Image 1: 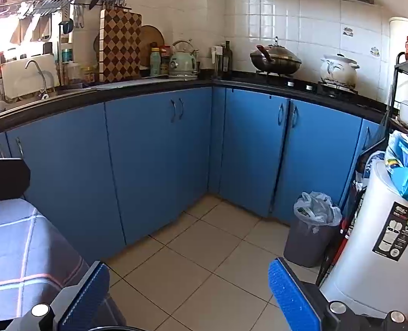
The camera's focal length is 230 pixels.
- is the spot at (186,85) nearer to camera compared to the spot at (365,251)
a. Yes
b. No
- b
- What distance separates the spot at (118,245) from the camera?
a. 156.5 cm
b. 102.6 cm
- b
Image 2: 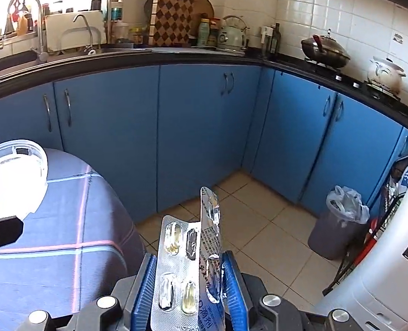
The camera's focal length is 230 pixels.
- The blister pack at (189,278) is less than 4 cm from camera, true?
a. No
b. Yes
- a
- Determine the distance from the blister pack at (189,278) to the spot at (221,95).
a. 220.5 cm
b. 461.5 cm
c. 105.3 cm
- c
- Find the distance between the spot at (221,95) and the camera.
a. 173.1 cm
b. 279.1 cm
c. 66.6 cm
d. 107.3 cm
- d
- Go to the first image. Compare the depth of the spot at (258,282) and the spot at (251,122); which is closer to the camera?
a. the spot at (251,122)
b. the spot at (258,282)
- b
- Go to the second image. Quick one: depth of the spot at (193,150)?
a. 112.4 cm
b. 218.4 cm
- a
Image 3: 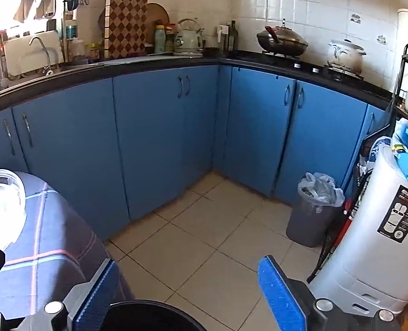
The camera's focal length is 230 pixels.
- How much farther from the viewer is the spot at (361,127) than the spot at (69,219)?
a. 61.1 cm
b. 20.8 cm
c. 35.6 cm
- a
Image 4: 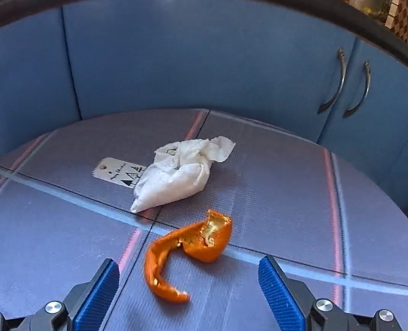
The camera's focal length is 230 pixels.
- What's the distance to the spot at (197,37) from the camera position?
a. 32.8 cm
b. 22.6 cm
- b
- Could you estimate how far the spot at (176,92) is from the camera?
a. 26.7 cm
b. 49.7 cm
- a
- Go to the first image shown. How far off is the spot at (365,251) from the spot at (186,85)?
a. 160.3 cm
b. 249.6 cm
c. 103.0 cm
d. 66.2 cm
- c
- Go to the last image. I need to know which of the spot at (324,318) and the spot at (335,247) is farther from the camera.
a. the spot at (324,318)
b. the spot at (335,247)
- b
